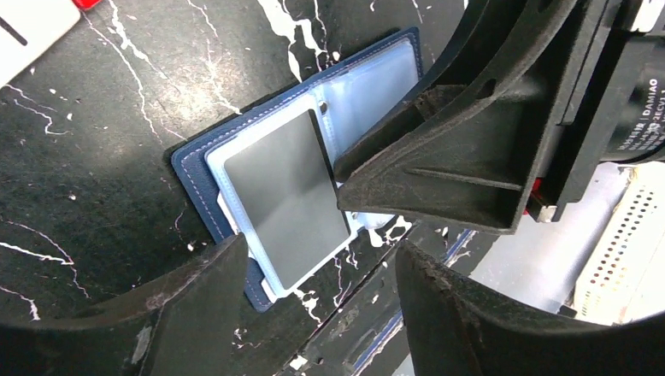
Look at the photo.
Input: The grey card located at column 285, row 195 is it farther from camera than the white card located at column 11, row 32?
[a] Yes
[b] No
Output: [a]
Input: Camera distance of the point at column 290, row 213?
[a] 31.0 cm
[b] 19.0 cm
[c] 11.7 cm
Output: [b]
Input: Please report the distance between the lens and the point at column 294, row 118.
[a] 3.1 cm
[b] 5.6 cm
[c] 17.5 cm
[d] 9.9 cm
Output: [c]
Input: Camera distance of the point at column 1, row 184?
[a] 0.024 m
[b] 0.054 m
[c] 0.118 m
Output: [c]
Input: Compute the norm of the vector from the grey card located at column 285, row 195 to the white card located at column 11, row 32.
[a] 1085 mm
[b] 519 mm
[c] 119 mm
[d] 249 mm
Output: [c]
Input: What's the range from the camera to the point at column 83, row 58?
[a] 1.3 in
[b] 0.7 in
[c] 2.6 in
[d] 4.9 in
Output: [d]
